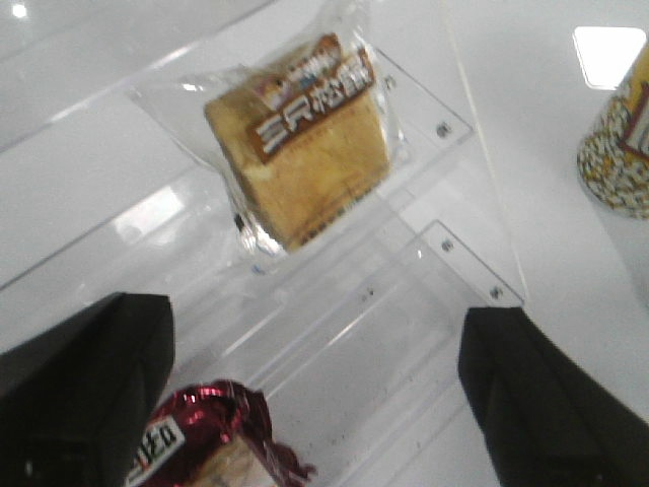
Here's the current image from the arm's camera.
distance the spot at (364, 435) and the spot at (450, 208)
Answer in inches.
about 7.2 inches

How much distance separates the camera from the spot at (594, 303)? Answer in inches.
about 14.3 inches

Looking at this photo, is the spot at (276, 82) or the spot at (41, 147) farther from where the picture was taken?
the spot at (41, 147)

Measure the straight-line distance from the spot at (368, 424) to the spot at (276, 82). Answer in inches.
about 8.8 inches

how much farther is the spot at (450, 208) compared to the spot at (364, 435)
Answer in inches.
about 3.2 inches

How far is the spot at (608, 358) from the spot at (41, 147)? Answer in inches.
about 18.0 inches

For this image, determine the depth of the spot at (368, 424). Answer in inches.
about 12.5 inches

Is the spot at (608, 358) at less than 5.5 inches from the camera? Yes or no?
no

